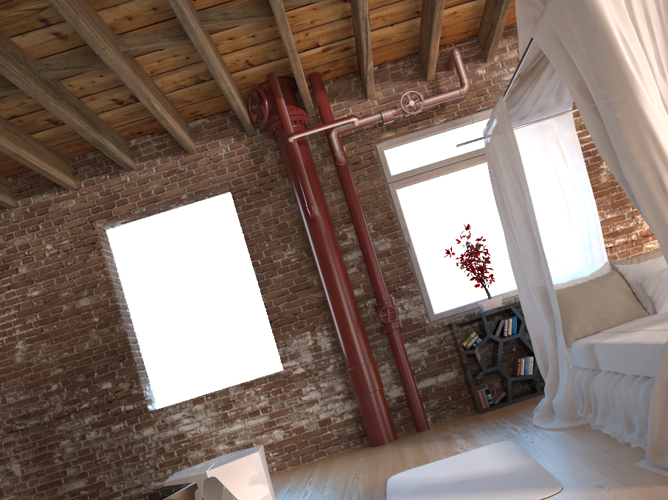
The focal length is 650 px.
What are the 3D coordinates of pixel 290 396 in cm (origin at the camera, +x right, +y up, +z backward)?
(-39, -135, -594)

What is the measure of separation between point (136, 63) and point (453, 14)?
2.67 metres

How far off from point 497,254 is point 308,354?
201 cm

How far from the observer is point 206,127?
6.36 metres

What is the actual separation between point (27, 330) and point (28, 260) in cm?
65

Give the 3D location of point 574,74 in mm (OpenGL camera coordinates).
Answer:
(1098, 802, -2984)

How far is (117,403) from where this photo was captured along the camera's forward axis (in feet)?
19.9

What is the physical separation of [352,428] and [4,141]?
3689 mm

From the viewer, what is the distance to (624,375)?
340 cm

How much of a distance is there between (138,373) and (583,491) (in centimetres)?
451

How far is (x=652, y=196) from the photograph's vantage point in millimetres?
2550

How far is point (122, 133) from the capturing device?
622 centimetres

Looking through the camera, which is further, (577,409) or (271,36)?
(271,36)

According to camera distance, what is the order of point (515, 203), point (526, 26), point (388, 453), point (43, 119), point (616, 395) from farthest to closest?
point (43, 119) → point (388, 453) → point (515, 203) → point (526, 26) → point (616, 395)

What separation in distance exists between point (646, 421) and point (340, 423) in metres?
3.34

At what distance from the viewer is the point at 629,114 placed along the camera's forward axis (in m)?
2.56

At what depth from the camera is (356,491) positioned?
13.2 feet

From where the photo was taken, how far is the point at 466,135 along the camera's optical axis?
6261mm

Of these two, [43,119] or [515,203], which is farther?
[43,119]

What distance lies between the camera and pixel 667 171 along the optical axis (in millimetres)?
2473

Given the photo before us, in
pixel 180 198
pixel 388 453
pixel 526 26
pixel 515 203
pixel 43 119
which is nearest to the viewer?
pixel 526 26

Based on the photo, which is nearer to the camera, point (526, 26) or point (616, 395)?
point (616, 395)

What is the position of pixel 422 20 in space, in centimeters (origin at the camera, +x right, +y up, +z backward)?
(75, 193, -565)
